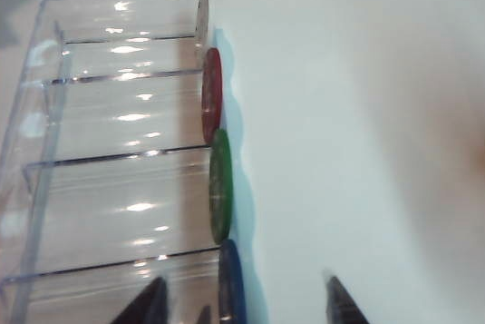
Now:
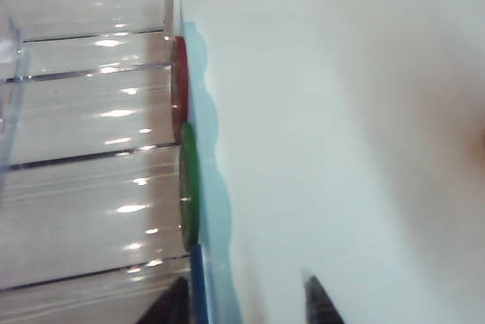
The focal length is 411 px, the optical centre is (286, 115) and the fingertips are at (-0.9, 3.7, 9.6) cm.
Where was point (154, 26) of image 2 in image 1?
[186, 33]
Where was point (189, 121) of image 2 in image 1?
[222, 127]
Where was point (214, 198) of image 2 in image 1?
[241, 196]
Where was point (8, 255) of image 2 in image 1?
[53, 242]
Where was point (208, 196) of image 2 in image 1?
[236, 194]
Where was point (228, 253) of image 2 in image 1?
[252, 247]
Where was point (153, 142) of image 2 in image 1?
[186, 144]
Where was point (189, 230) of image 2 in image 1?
[222, 225]
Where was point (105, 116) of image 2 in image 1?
[142, 117]
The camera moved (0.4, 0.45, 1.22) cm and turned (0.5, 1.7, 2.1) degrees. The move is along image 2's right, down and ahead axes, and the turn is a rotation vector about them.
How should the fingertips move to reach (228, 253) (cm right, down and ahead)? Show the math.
In image 1: (252, 247)
Lens distortion: small
Without the rotation = (252, 247) rotated by (-0.5, -1.7, -2.1) degrees = (245, 253)
Shift in x = 245 − 228 = 17 px
Pixels from centre = 245 − 286 = -41 px
Depth = (focal length × move right − pixels from centre × move ahead) / shift = (411 × 0.4 − (-41) × 1.22) / 17 = (164.4 − (-50.02)) / 17 = 214.42 / 17 = 12.6 cm
Right of the camera = (x − centre x) × depth / focal length = (228 − 286) × 12.6 / 411 = -1.8 cm
Down from the camera = (y − centre y) × depth / focal length = (253 − 115) × 12.6 / 411 = 4.2 cm
From the fingertips = (right, down, depth) − fingertips = (-1.8, 4.2, 12.6) − (-0.9, 3.7, 9.6) = (-0.9, 0.5, 3.0) cm
Between the fingers? no
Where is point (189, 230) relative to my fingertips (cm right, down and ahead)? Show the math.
In image 1: (222, 225)
Lens distortion: small
Without the rotation = (222, 225) rotated by (-0.5, -1.7, -2.1) degrees = (213, 232)
Shift in x = 213 − 189 = 24 px
Pixels from centre = 213 − 286 = -73 px
Depth = (focal length × move right − pixels from centre × move ahead) / shift = (411 × 0.4 − (-73) × 1.22) / 24 = (164.4 − (-89.06)) / 24 = 253.46 / 24 = 10.6 cm
Right of the camera = (x − centre x) × depth / focal length = (189 − 286) × 10.6 / 411 = -2.5 cm
Down from the camera = (y − centre y) × depth / focal length = (230 − 115) × 10.6 / 411 = 3.0 cm
From the fingertips = (right, down, depth) − fingertips = (-2.5, 3.0, 10.6) − (-0.9, 3.7, 9.6) = (-1.6, -0.7, 1.0) cm
Between the fingers? maybe
